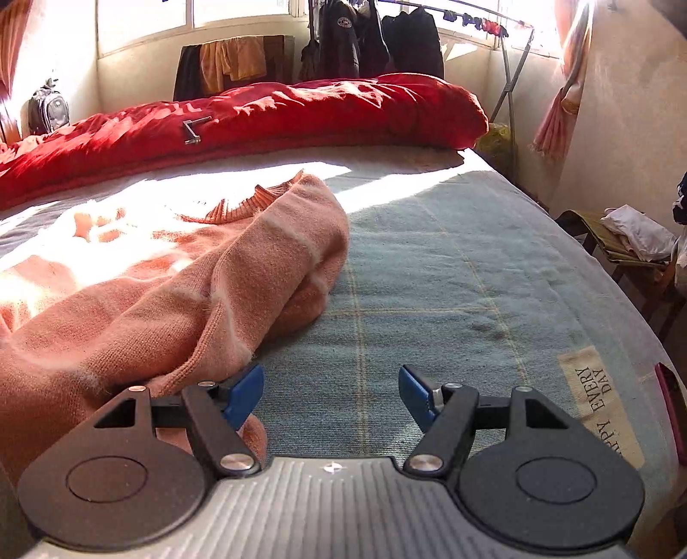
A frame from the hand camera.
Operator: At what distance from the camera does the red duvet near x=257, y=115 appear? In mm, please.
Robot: I'd say 642 millimeters.
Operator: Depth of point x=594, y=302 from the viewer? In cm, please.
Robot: Estimated at 33.7 centimeters.
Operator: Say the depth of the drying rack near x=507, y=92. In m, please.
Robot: Looks like 1.677 meters.
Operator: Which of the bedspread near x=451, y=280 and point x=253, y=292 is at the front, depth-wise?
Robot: Closer: point x=253, y=292
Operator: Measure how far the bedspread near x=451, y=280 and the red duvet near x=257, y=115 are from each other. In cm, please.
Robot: It's about 58.1 centimeters.
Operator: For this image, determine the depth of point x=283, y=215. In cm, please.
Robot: Roughly 28.1 centimeters from the viewpoint.
